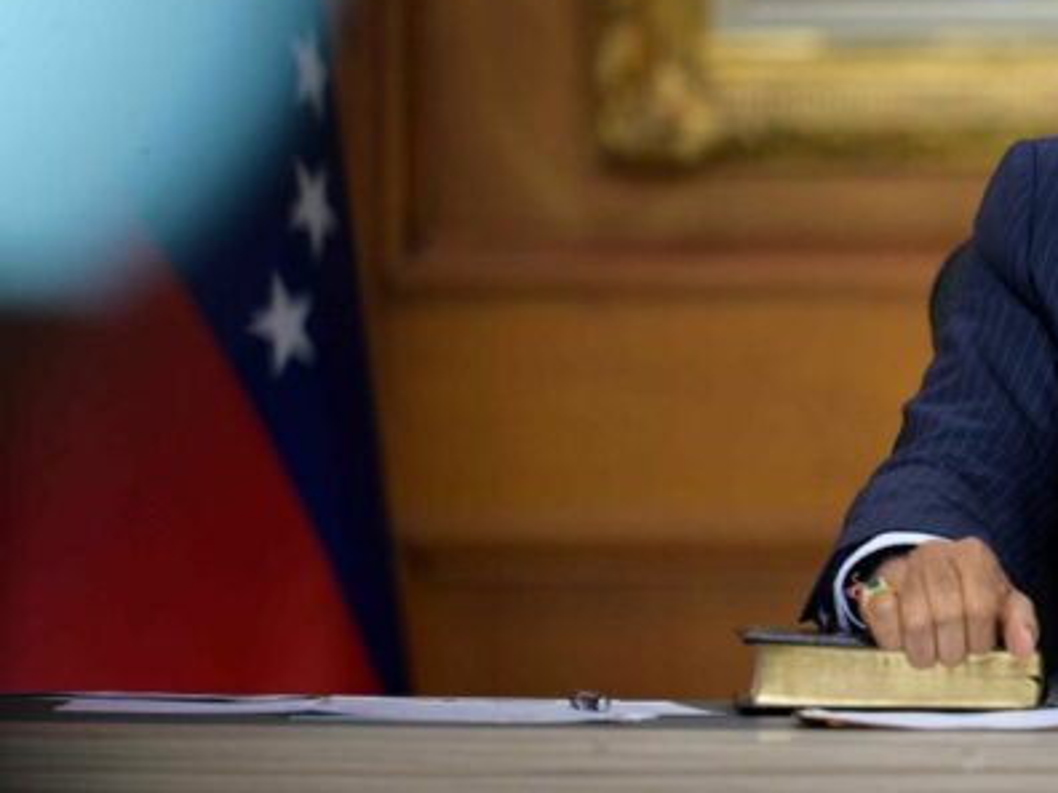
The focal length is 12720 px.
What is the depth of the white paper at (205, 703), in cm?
646.0
